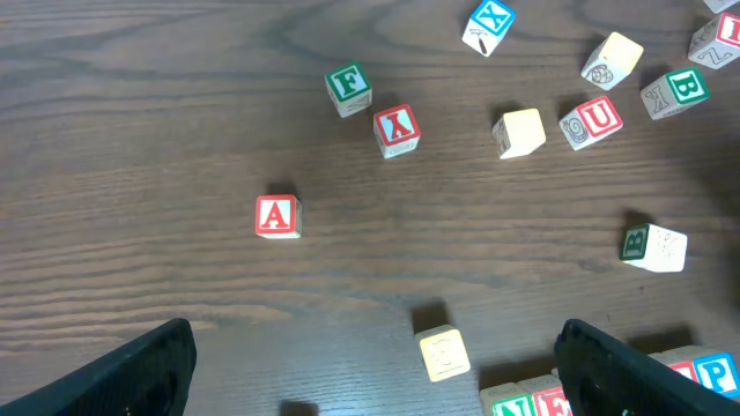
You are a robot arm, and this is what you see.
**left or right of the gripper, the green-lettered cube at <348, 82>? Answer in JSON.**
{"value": "left"}

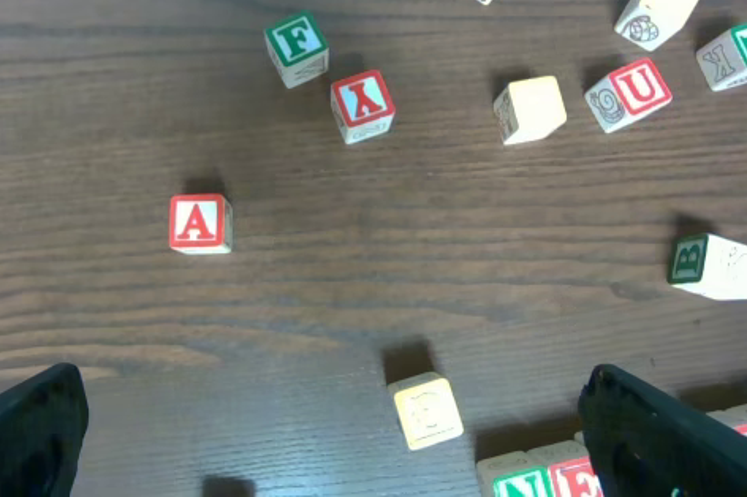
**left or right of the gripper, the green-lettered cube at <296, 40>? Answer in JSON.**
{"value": "left"}

